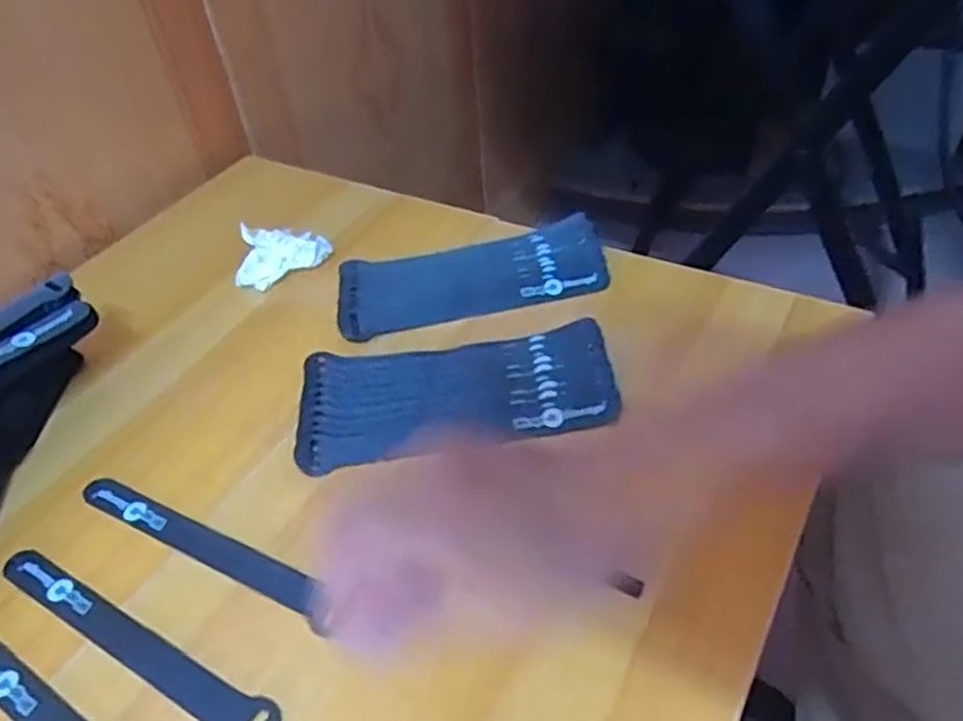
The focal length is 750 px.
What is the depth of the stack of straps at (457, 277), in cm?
57.0
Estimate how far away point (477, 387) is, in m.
0.472
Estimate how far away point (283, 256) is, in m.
0.580
